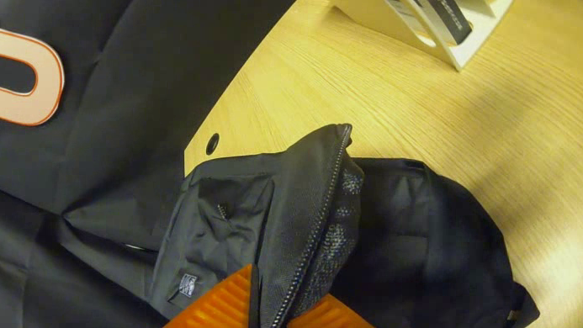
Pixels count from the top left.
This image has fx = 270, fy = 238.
ok so point (473, 85) and the black schoolbag @ (389, 247), which one is further away from the camera in this shot
point (473, 85)

ok so point (368, 69) and point (398, 124), which one is further away from the camera in this shot
point (368, 69)

ok so point (134, 206) and point (171, 64), which one is further away from the camera in this shot
point (134, 206)

ok so point (445, 271) and point (272, 49), which one is further away from the camera in this shot
point (272, 49)

